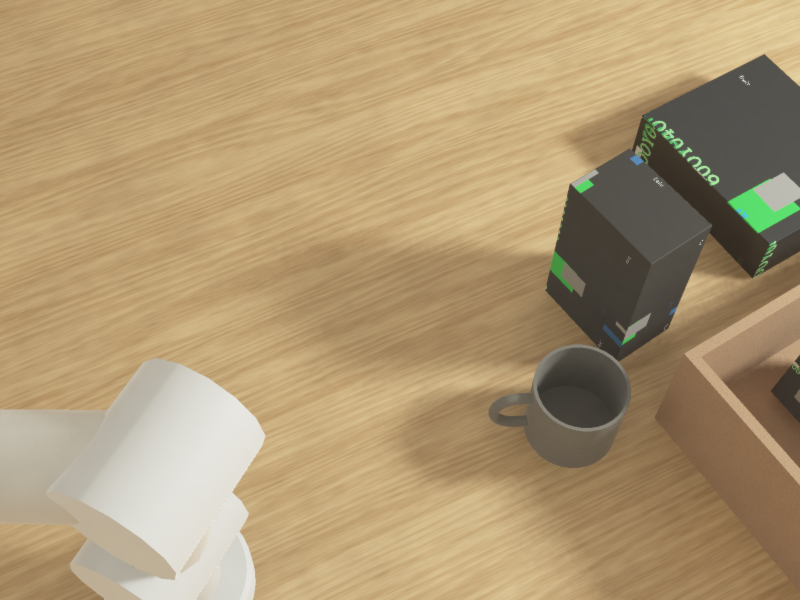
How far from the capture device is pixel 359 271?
3.624ft

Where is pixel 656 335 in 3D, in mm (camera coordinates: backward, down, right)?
(-1066, 34, 247)

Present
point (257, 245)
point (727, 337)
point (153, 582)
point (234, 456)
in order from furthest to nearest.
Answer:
point (257, 245) → point (727, 337) → point (153, 582) → point (234, 456)

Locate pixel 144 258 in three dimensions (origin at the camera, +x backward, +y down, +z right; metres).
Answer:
(-1.109, -0.042, -0.256)

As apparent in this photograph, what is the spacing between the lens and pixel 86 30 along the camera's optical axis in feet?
4.194

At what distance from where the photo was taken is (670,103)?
1152 millimetres

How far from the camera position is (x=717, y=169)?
3.626 feet

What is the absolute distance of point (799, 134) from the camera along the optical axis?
1.131 m

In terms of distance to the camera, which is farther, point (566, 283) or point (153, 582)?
point (566, 283)

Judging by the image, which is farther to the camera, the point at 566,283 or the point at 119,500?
the point at 566,283

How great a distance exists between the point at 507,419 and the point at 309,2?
0.594m

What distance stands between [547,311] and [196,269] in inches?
13.80

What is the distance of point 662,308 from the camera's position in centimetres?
101.4

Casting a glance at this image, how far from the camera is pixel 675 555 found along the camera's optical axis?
3.124ft

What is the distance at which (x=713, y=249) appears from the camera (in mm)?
1125

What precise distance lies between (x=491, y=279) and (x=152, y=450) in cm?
52.7

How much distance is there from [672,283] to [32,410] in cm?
55.7
